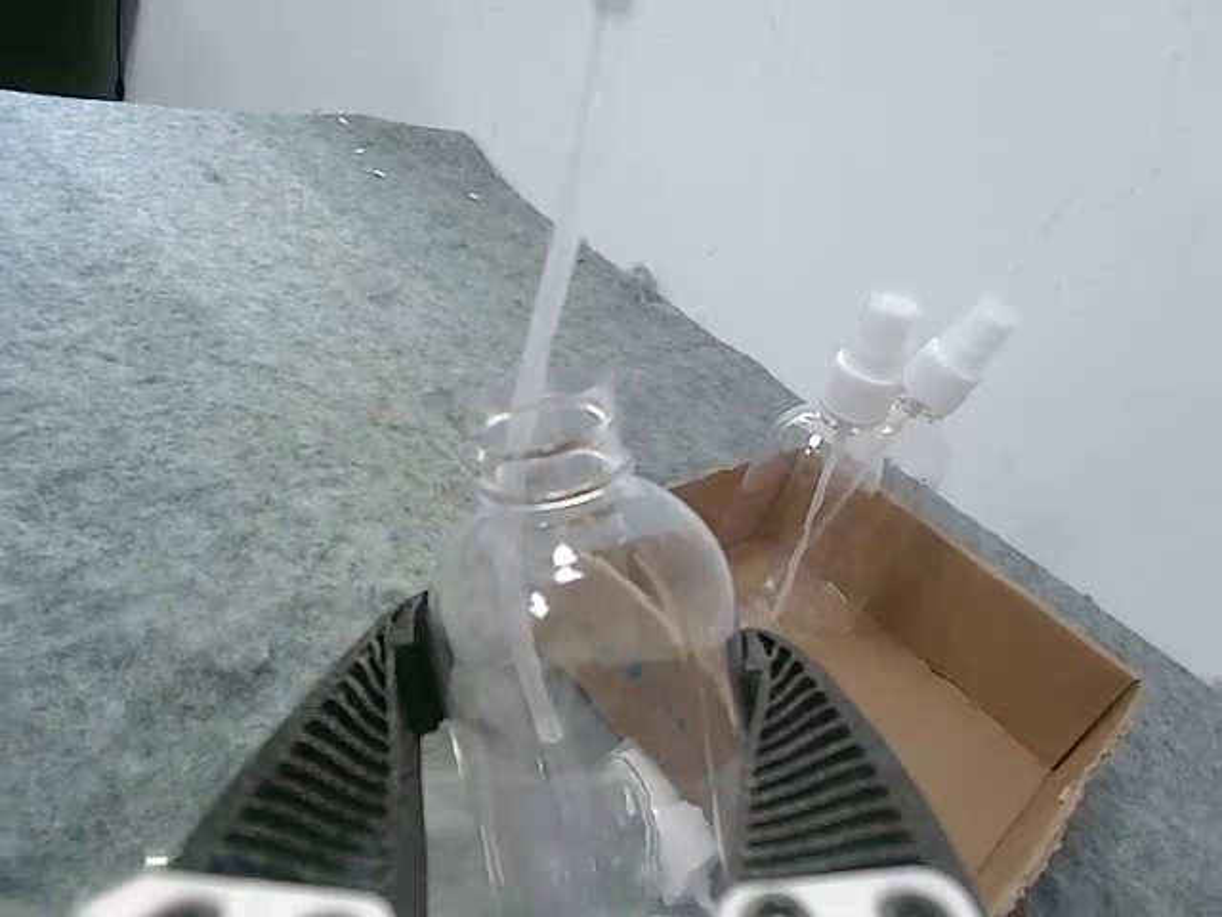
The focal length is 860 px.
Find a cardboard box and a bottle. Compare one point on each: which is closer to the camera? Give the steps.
Cardboard box: at (990, 698), depth ≈ 34.8 cm
Bottle: at (579, 562), depth ≈ 11.3 cm
Compare the depths: 11.3 < 34.8
Closer to the camera: bottle
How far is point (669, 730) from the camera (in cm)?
11.8
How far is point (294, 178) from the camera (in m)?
0.58
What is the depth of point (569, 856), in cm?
12.1
